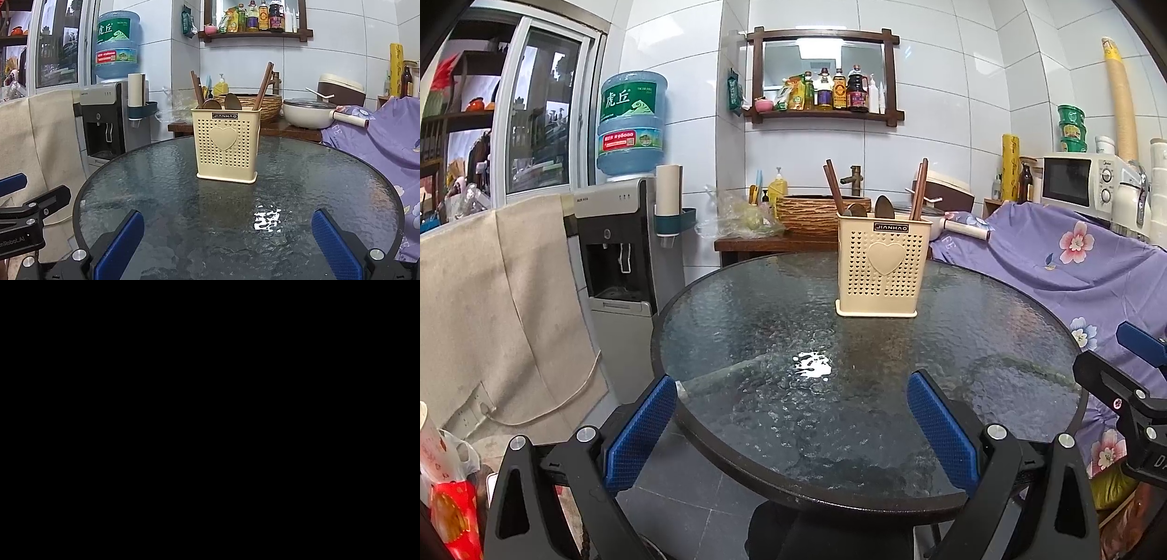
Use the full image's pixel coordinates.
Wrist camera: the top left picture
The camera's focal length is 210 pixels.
Q: Give me the width of the utensil holder at 226,145, please. [mm] Digits only.
A: 135
Q: how far away is the utensil holder at 226,145 from the camera in this shot
[mm] Digits only.
A: 438
